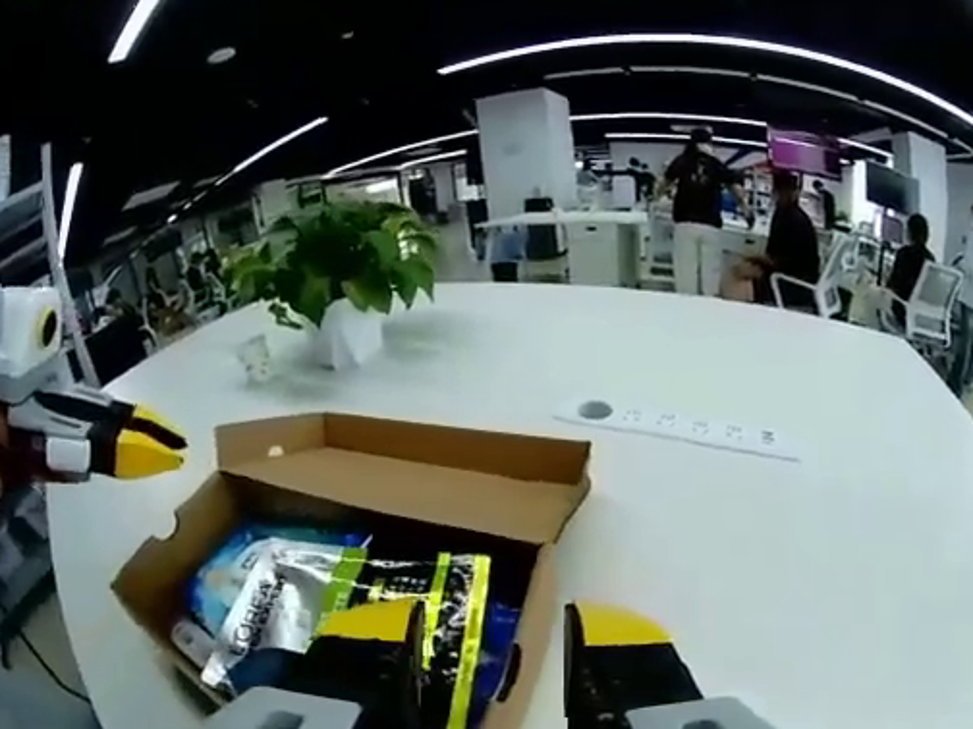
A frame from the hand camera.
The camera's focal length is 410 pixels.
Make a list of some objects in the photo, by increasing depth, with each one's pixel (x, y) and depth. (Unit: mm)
1. blue plastic package: [213, 591], 247 mm
2. white power strip: [645, 421], 446 mm
3. green potted plant: [338, 269], 563 mm

